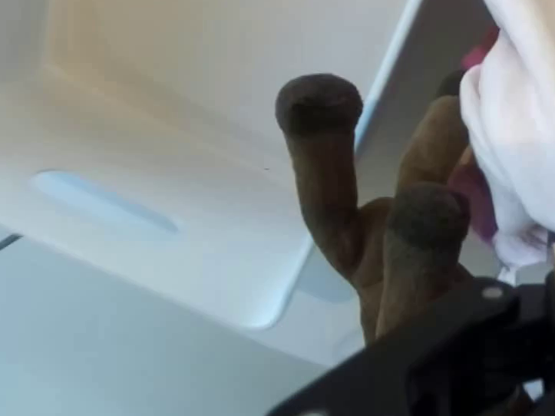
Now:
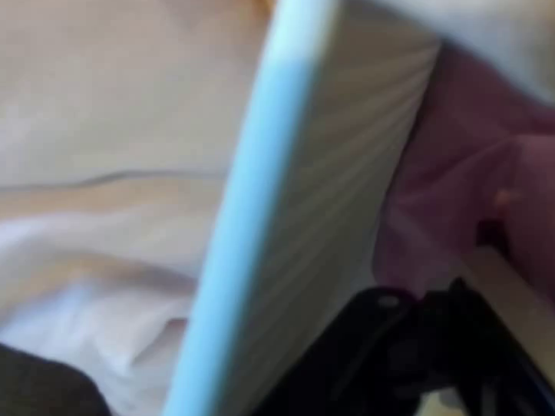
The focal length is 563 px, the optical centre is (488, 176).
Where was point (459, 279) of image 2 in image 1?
on the gripper
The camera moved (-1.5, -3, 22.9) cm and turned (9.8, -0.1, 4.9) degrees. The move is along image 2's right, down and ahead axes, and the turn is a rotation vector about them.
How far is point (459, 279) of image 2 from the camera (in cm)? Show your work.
Same point in image 1: it moves with the camera, so can't triangulate
Estimated depth ≈ 12.5 cm
